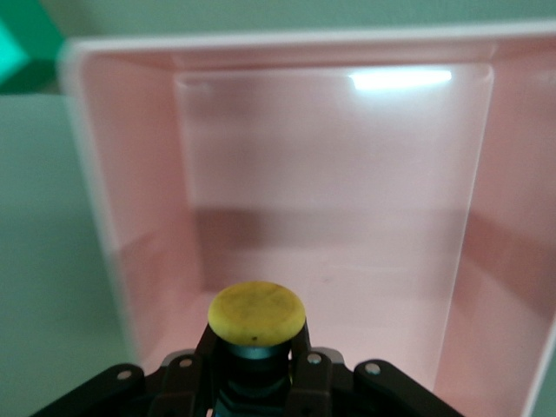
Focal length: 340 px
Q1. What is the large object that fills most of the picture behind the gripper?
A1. It is an empty pink bin.

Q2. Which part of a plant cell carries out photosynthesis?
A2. The chloroplast

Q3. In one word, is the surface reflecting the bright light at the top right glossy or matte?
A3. Glossy

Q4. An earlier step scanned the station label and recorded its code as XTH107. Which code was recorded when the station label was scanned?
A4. The recorded code was XTH107.

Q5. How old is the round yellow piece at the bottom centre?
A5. The photo doesn't show how old the round yellow piece is, so I can't tell.

Q6. Estimate how far the point at x=146, y=194 lies from the point at x=441, y=351 in the physical scene.
A6. Approx. 28.0 centimeters.

Q7. So which is further, the point at x=480, y=333 or the point located at x=256, y=314?
A7. The point at x=480, y=333.

Q8. Please determine how far apart the point located at x=256, y=314 and the pink bin located at x=143, y=217 are.
A8. Approx. 12.3 centimeters.

